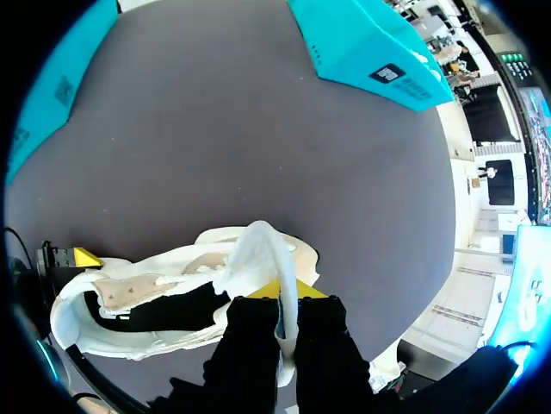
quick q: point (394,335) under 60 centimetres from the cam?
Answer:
Yes.
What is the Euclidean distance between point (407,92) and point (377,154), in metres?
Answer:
roughly 0.183 metres
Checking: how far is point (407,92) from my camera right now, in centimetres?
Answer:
The depth is 25.9 centimetres.
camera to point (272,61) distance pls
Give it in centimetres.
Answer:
It's about 19.9 centimetres away.
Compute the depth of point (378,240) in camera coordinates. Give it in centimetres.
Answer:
It's roughly 28.4 centimetres from the lens.
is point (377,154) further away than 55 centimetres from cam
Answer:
No.
